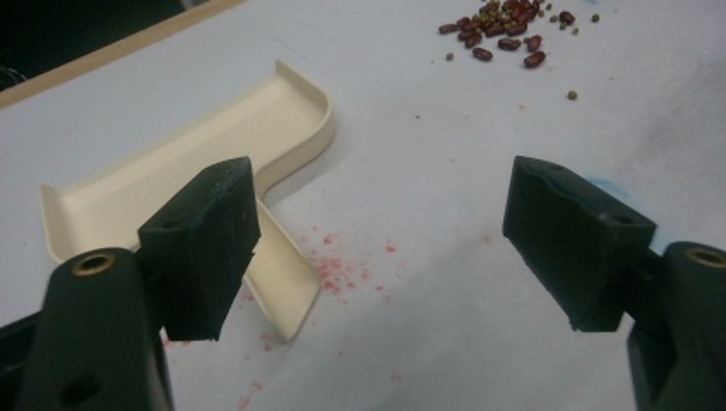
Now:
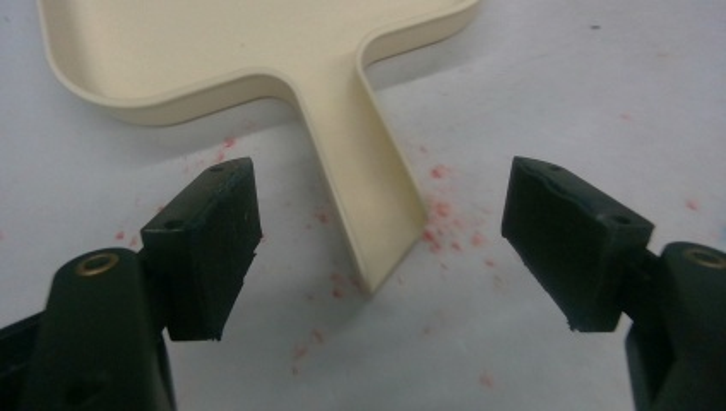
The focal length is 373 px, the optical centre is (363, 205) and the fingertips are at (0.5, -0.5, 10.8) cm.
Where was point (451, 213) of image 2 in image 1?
[343, 263]
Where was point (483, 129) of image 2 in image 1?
[355, 201]
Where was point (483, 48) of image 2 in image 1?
[345, 152]
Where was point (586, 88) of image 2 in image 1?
[422, 153]
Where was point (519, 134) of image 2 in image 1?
[382, 196]
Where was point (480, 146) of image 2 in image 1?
[355, 213]
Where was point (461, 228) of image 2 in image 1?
[352, 271]
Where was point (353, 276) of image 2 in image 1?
[277, 331]
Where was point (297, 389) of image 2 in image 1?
out of view
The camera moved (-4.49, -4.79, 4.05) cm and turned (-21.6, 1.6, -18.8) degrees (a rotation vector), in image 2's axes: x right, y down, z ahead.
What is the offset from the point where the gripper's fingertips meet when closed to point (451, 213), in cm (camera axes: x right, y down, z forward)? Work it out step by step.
Match in image 1: (343, 263)
Lens distortion: small
Without the rotation = (343, 263) rotated by (21.6, -1.6, 18.8) degrees = (338, 111)
Shift in x = 338 - 451 = -113 px
Pixels from centre = 338 - 363 = -25 px
Depth = (focal length × move right - pixels from centre × move ahead) / shift = (373 × (-4.49) - (-25) × 4.05) / (-113) = (-1674.77 - (-101.25)) / (-113) = -1573.52 / (-113) = 13.9 cm
Right of the camera = (x - centre x) × depth / focal length = (451 - 363) × 13.9 / 373 = 3.3 cm
Down from the camera = (y - centre y) × depth / focal length = (213 - 205) × 13.9 / 373 = 0.3 cm
From the fingertips = (right, down, depth) - fingertips = (3.3, 0.3, 13.9) - (0.5, -0.5, 10.8) = (2.8, 0.8, 3.1) cm
Between the fingers? no
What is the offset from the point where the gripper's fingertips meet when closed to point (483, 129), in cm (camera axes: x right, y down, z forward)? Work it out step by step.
Match in image 1: (355, 201)
Lens distortion: small
Without the rotation = (355, 201) rotated by (21.6, -1.6, 18.8) degrees = (370, 51)
Shift in x = 370 - 483 = -113 px
Pixels from centre = 370 - 363 = 7 px
Depth = (focal length × move right - pixels from centre × move ahead) / shift = (373 × (-4.49) - 7 × 4.05) / (-113) = (-1674.77 - 28.35) / (-113) = -1703.12 / (-113) = 15.1 cm
Right of the camera = (x - centre x) × depth / focal length = (483 - 363) × 15.1 / 373 = 4.9 cm
Down from the camera = (y - centre y) × depth / focal length = (129 - 205) × 15.1 / 373 = -3.1 cm
From the fingertips = (right, down, depth) - fingertips = (4.9, -3.1, 15.1) - (0.5, -0.5, 10.8) = (4.4, -2.6, 4.3) cm
Between the fingers? no
